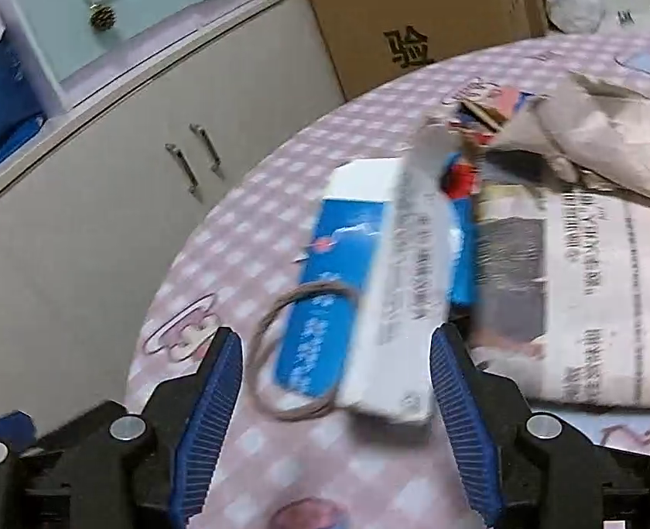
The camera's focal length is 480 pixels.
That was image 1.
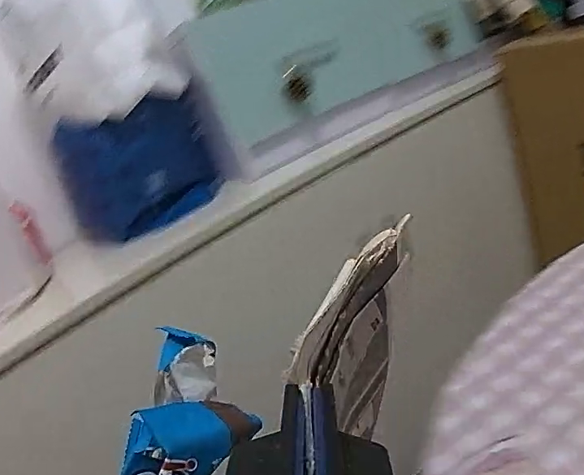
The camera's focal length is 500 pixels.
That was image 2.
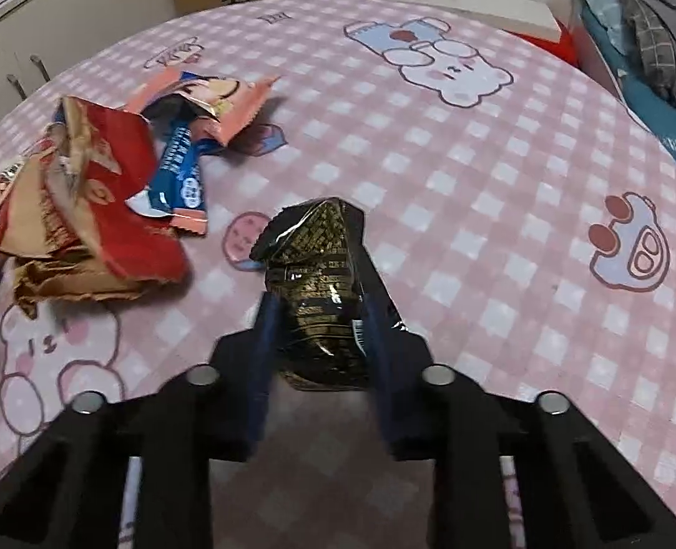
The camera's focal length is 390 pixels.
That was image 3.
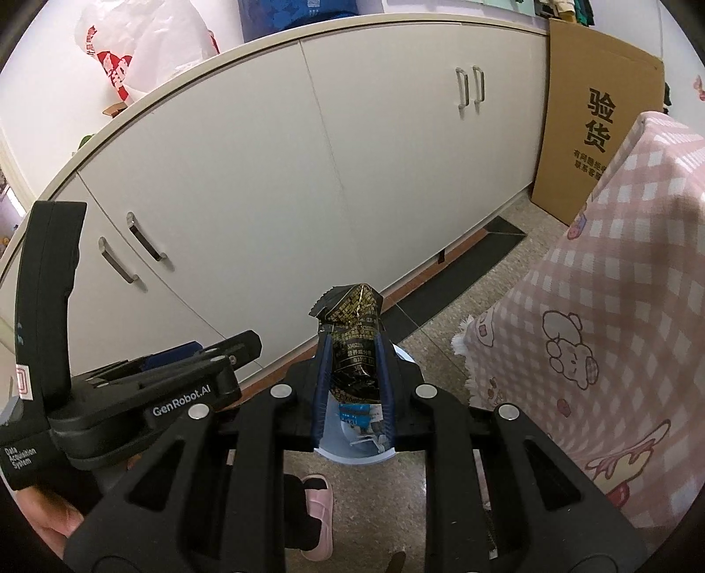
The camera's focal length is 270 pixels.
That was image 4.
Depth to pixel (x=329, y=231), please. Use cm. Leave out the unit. 56.3
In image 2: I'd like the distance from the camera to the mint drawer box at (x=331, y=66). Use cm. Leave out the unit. 91.3
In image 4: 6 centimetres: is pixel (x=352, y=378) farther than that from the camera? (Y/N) Y
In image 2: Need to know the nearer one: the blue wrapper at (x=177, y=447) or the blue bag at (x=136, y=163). blue wrapper
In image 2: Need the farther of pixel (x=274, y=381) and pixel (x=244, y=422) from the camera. pixel (x=274, y=381)
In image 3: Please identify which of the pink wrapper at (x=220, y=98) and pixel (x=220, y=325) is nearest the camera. pixel (x=220, y=325)
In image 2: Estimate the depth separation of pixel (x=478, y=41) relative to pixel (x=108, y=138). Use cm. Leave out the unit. 41.6
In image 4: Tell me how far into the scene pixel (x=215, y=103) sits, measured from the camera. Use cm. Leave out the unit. 29.1
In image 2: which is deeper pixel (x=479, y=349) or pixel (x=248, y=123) pixel (x=248, y=123)
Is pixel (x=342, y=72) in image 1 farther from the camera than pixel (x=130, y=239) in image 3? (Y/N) Y
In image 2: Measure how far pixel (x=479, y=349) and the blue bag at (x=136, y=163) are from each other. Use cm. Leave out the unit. 60.9
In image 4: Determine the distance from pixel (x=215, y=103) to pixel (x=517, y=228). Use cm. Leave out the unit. 108.4
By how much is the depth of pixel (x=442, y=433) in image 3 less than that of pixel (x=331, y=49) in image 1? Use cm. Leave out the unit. 104.5
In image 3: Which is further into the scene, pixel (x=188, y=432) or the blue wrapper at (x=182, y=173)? blue wrapper at (x=182, y=173)
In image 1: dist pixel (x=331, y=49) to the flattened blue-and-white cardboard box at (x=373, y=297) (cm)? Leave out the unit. 110.5
